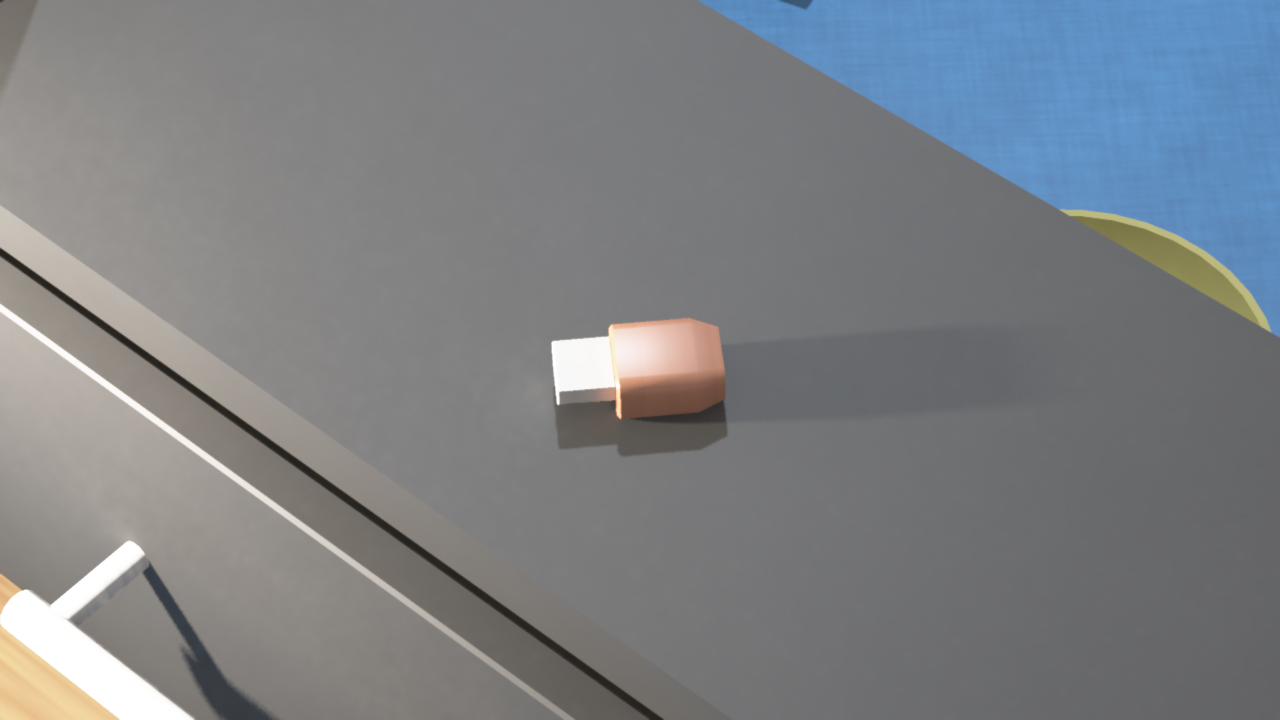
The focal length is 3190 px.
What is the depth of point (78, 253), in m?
0.724
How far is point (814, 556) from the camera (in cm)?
66.6
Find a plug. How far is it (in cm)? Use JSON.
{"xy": [644, 368], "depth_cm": 68.4}
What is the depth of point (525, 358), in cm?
70.2
